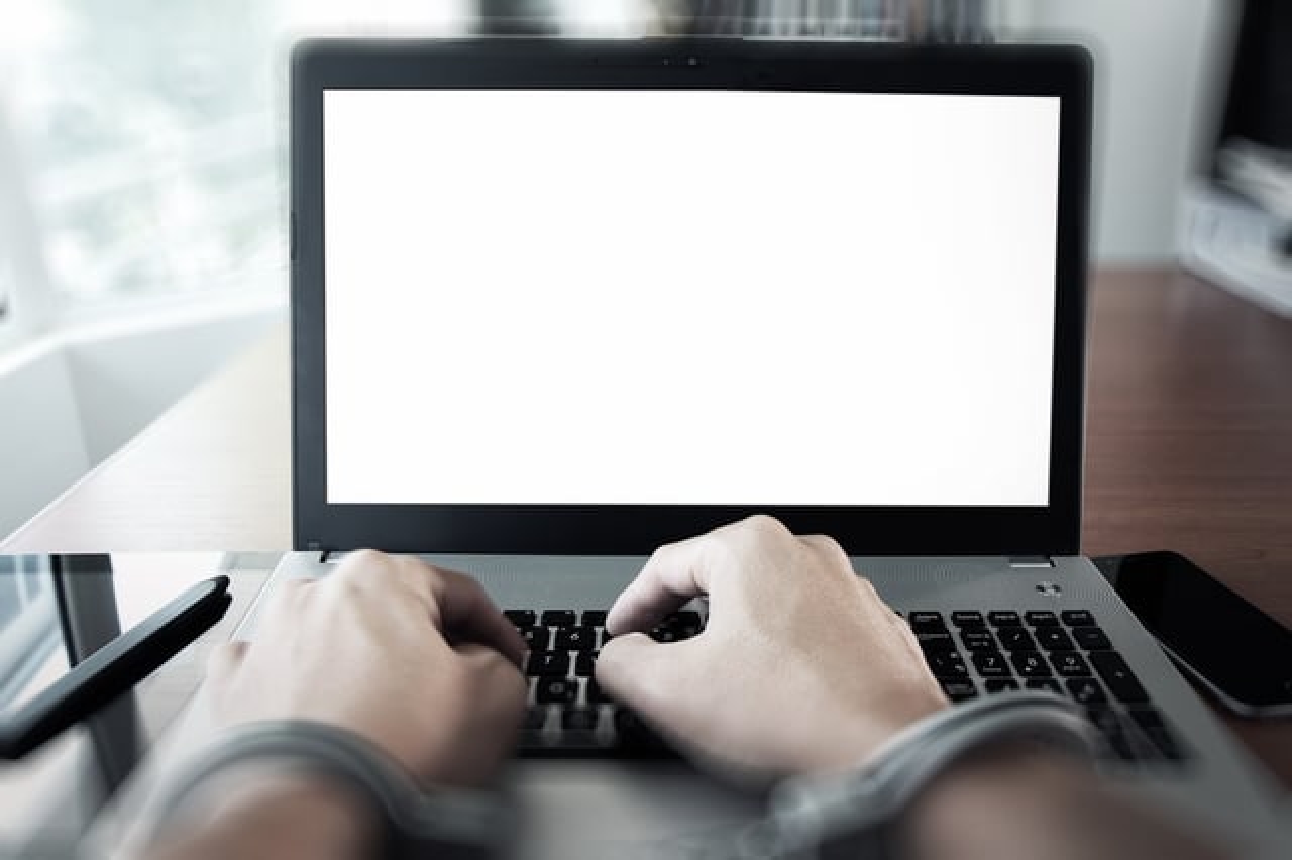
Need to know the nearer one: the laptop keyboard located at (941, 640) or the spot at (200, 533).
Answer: The laptop keyboard located at (941, 640).
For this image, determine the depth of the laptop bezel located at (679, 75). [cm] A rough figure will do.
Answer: Approximately 73 cm.
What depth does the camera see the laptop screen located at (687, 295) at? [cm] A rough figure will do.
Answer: Approximately 74 cm.
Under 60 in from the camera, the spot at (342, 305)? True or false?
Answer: True.
